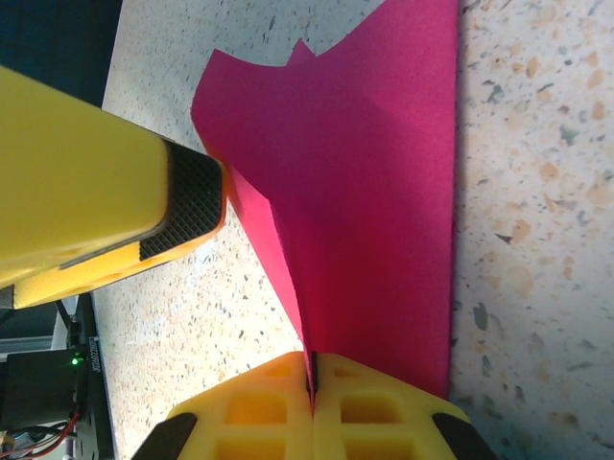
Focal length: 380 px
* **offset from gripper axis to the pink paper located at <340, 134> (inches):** 0.3 to the right, then 2.0 up
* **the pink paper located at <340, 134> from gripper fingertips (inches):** 2.5
